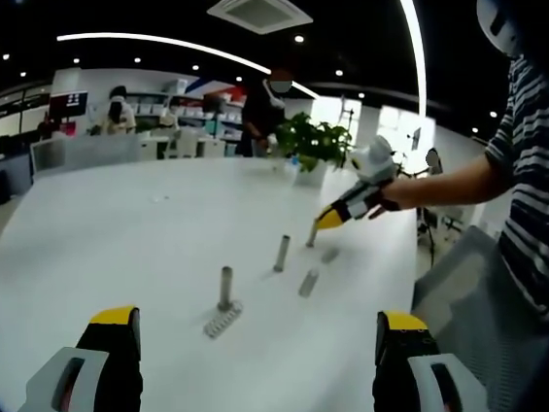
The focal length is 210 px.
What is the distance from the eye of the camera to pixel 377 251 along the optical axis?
0.420m

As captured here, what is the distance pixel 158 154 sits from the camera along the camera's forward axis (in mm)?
2466

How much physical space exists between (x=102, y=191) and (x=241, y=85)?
5.651 m

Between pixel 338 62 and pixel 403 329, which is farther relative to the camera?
pixel 338 62

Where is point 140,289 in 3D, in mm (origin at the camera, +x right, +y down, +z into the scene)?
(-169, 104, 205)

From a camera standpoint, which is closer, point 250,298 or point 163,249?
point 250,298

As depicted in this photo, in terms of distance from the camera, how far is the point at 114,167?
766mm

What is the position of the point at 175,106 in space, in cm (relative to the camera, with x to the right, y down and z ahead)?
(-232.5, -243.0, 412.0)

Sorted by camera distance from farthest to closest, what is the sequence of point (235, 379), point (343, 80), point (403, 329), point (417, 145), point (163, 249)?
1. point (343, 80)
2. point (417, 145)
3. point (163, 249)
4. point (235, 379)
5. point (403, 329)

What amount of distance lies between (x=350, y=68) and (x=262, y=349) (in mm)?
4922

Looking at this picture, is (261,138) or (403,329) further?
(261,138)

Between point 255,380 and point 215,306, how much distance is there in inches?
4.05

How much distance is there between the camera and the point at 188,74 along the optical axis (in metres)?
4.069

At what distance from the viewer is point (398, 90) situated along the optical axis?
3504mm

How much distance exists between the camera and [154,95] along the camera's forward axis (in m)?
3.678

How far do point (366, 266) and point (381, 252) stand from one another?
0.097 m

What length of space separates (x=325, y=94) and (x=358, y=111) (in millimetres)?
1057

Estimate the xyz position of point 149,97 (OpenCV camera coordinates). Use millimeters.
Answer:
(-2800, -2537, 3597)

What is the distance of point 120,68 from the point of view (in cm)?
290.7

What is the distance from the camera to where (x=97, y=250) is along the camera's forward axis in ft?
0.789

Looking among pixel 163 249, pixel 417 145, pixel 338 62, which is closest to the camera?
pixel 163 249

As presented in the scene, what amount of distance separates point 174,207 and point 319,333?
1.362ft

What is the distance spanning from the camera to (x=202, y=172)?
33.55 inches
